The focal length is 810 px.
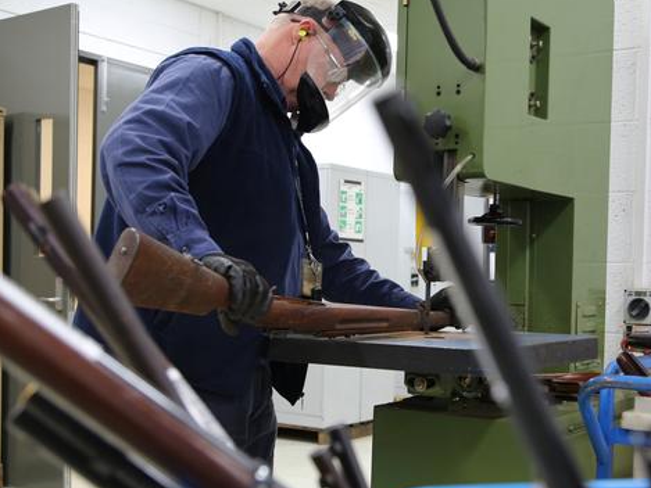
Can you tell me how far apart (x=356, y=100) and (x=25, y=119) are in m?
2.20

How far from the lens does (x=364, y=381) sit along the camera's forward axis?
4835mm

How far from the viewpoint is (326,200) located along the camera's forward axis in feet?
15.2

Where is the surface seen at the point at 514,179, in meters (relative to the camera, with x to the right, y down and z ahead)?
(0.38, -0.13, 1.63)

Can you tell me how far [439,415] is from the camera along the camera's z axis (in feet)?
4.76

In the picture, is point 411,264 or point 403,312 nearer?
point 403,312

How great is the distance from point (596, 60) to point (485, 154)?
68 cm

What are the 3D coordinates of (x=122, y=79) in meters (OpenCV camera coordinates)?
(-1.07, -0.87, 4.35)

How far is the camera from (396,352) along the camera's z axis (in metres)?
1.25

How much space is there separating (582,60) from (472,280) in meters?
1.82

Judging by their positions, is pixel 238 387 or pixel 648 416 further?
pixel 238 387

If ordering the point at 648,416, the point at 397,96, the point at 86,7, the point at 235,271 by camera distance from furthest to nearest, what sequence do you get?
the point at 86,7
the point at 648,416
the point at 235,271
the point at 397,96

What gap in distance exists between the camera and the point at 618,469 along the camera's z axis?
1.67 m

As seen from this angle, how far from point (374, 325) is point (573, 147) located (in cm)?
74

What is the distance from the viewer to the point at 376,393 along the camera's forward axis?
194 inches

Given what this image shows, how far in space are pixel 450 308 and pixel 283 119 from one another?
536 mm

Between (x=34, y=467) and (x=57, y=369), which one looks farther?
(x=34, y=467)

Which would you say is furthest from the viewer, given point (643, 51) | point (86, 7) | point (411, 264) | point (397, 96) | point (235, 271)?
point (411, 264)

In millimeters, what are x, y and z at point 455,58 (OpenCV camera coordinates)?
(249, -353, 1547)

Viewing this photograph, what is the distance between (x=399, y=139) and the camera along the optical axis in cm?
24

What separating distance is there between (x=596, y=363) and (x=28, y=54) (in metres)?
2.73

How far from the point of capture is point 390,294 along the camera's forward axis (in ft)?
6.43

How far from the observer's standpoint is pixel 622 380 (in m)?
1.31
